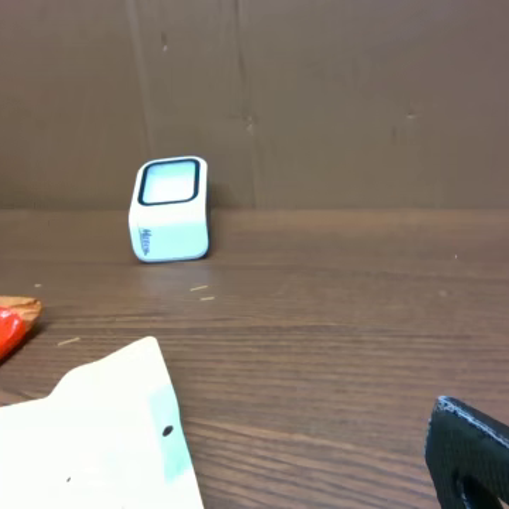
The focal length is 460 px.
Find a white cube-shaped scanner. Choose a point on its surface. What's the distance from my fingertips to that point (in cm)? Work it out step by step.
Where the fingertips would meet: at (201, 421), depth ≈ 9.5 cm
White cube-shaped scanner: at (167, 217), depth ≈ 51.6 cm
Ahead = object depth - fingertip depth = 51.6 - 9.5 = 42.1 cm
Right of the fingertips ≈ -3.9 cm
Down from the fingertips ≈ -7.5 cm
Total distance = √(ahead² + right² + down²) = √(42.1² + (-3.9)² + (-7.5)²) = 42.9 cm
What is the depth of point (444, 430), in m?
0.088
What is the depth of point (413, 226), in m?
0.536
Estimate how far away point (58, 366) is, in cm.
39.5
